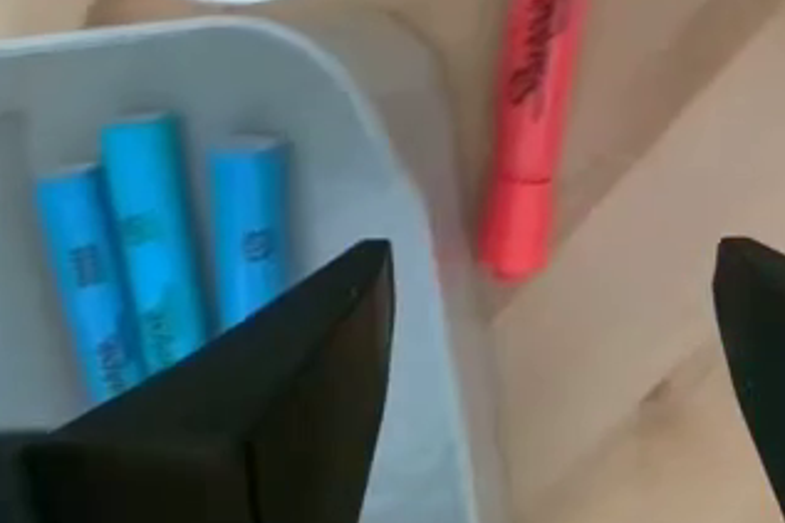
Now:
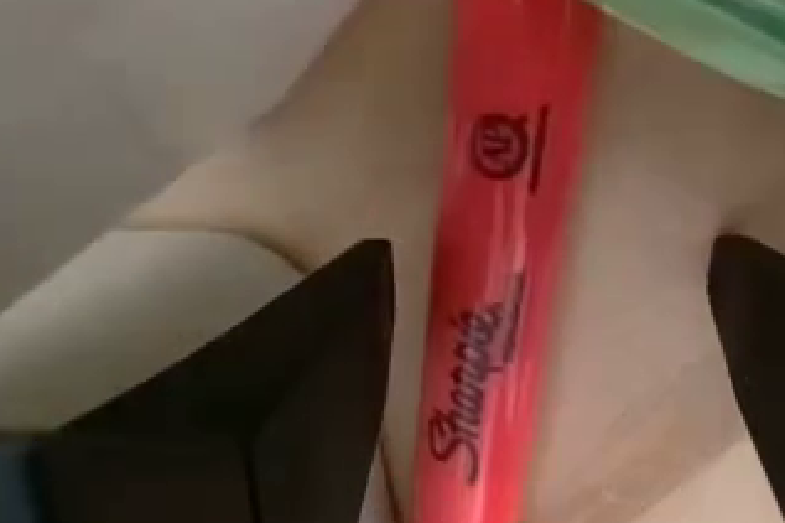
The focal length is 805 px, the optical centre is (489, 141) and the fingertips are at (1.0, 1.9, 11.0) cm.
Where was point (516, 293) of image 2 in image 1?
out of view
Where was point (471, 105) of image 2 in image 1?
out of view
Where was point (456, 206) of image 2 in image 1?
out of view
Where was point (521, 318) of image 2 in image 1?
[569, 3]
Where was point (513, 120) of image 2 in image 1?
out of view
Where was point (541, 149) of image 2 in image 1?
out of view
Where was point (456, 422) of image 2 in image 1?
[528, 75]
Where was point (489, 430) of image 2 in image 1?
[549, 79]
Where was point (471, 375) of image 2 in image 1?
[538, 40]
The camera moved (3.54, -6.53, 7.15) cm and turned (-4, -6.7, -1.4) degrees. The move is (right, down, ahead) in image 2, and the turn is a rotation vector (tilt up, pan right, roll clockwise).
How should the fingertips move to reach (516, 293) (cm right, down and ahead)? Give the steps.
Match in image 1: out of view, so can't triangulate
Estimated depth ≈ 10.1 cm
Right of the camera = (x − centre x) × depth ÷ focal length = (516 − 489) × 10.1 ÷ 805 = 0.3 cm
Down from the camera = (y − centre y) × depth ÷ focal length = (293 − 141) × 10.1 ÷ 805 = 1.9 cm
From the fingertips = (right, down, depth) − fingertips = (0.3, 1.9, 10.1) − (1.0, 1.9, 11.0) = (-0.7, 0.0, -0.9) cm
Would closing now pinch that exact spot? yes
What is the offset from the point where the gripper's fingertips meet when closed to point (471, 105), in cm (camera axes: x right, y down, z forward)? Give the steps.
Match in image 1: out of view, so can't triangulate
Estimated depth ≈ 9.3 cm
Right of the camera = (x − centre x) × depth ÷ focal length = (471 − 489) × 9.3 ÷ 805 = -0.2 cm
Down from the camera = (y − centre y) × depth ÷ focal length = (105 − 141) × 9.3 ÷ 805 = -0.4 cm
From the fingertips = (right, down, depth) − fingertips = (-0.2, -0.4, 9.3) − (1.0, 1.9, 11.0) = (-1.2, -2.3, -1.7) cm
Would closing now pinch that exact spot? no
